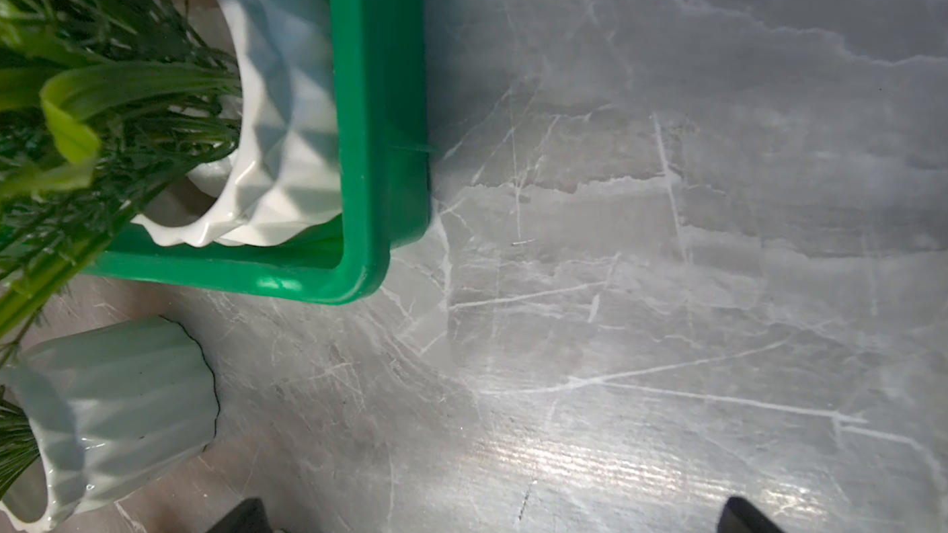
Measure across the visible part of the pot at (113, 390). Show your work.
Real size ~ 8.7 cm
Opposite edges: (58, 338), (130, 492)
Apparent size = sqrt((130 - 58)**2 + (492 - 338)**2) = 170 px
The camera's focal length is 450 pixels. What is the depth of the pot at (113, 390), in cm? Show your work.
Depth = focal length * real size / apparent size = 450 * 8.7 / 170 = 23.0 cm
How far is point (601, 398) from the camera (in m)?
0.185
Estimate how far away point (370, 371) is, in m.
0.232
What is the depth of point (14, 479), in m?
0.227
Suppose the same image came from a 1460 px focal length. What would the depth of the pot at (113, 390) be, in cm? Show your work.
Depth = focal length * real size / apparent size = 1460 * 8.7 / 170 = 74.7 cm
